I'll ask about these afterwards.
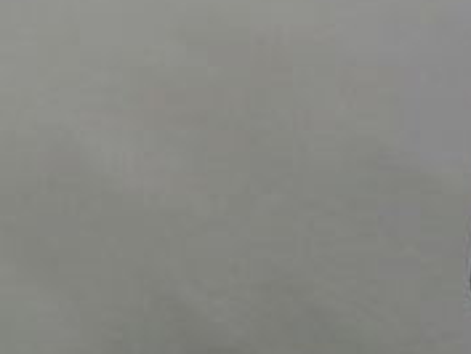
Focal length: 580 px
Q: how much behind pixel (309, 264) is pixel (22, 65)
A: 3.0 cm
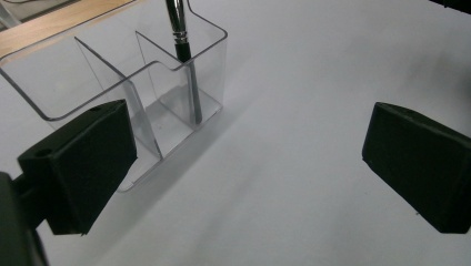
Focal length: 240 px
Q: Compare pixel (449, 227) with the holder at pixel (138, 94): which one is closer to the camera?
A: pixel (449, 227)
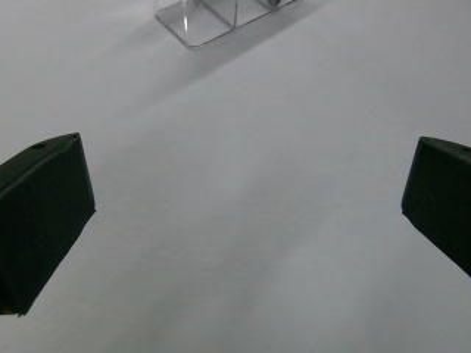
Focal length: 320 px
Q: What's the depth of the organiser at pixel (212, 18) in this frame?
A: 26.6 cm
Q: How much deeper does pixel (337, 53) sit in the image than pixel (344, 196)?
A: 6.4 cm
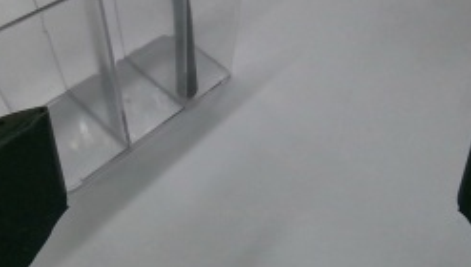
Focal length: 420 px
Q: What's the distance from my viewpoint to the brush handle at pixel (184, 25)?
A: 19.5 cm
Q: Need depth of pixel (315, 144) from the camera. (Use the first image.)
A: 20.1 cm
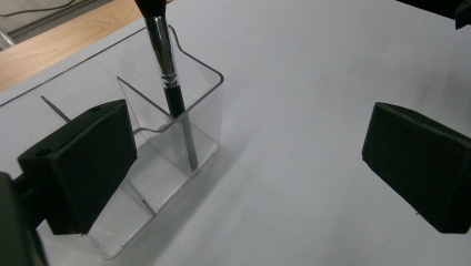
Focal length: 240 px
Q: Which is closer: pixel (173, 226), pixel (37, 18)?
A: pixel (173, 226)
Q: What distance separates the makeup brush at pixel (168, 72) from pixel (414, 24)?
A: 39.9 cm
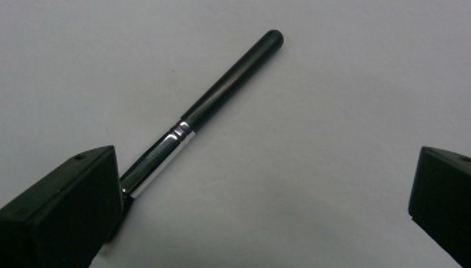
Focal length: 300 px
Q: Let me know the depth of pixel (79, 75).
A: 17.5 cm
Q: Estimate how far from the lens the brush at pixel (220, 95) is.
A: 15.8 cm
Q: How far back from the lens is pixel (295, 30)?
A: 17.5 cm
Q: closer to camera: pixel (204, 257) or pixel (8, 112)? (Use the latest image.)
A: pixel (204, 257)
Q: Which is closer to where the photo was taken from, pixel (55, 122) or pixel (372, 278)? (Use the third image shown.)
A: pixel (372, 278)
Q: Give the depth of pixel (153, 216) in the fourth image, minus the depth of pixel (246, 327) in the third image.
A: 5.0 cm
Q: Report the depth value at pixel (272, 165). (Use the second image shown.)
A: 21.8 cm
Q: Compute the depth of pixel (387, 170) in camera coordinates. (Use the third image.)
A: 20.3 cm
